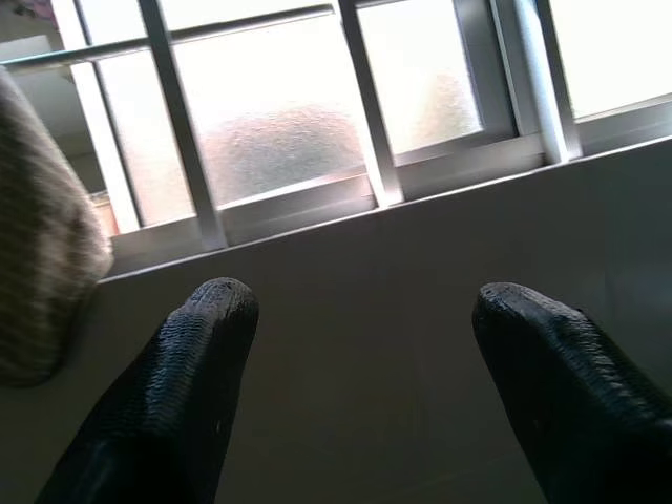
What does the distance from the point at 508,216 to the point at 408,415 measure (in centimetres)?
18.6

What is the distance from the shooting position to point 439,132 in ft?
1.564

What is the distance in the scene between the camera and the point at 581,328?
7.2 cm

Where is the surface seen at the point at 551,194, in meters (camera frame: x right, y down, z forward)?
(0.181, -0.048, 0.363)

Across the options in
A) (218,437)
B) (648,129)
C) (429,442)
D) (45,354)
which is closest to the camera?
(218,437)

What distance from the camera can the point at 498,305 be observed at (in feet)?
0.287

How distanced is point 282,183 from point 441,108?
7.70 inches

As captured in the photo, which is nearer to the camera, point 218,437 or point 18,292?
point 218,437

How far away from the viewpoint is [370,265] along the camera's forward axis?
1.144 feet

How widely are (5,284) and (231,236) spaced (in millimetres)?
180

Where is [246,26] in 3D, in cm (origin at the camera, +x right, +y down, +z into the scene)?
(-9.2, -22.1, 42.1)

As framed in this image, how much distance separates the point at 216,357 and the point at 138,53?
40.9cm

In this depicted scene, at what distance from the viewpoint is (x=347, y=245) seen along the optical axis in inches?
13.64

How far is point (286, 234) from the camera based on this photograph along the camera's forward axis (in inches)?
13.44

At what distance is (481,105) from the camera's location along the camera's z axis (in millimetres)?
468

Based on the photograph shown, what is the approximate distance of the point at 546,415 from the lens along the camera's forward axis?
0.073m

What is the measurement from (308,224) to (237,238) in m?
0.070

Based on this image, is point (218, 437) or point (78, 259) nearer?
point (218, 437)

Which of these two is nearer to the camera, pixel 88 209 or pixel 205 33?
pixel 88 209

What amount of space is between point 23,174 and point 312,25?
0.293 metres

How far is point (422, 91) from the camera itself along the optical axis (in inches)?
18.60

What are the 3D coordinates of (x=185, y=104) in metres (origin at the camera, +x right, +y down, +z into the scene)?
(-0.137, -0.130, 0.380)

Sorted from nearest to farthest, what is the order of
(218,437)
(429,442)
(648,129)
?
(218,437), (429,442), (648,129)
